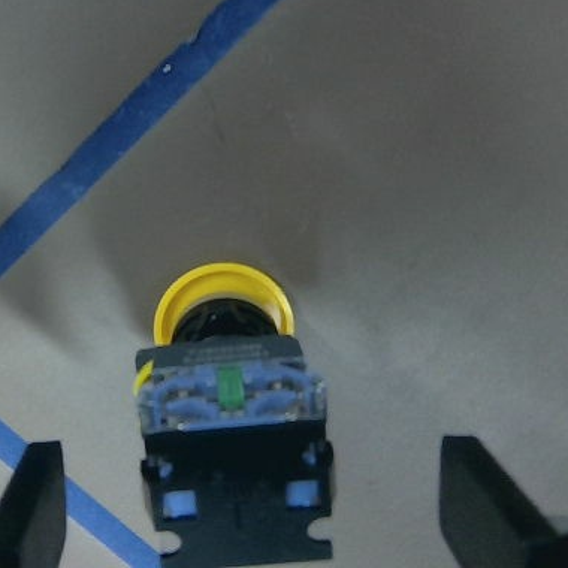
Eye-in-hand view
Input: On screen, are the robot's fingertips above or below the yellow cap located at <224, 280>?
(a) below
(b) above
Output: a
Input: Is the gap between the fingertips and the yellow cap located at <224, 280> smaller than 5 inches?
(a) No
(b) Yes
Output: b
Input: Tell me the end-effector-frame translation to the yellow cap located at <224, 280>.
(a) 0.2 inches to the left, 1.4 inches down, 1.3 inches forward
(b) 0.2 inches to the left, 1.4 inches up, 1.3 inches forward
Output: b
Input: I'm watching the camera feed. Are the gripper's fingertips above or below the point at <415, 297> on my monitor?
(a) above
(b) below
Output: b
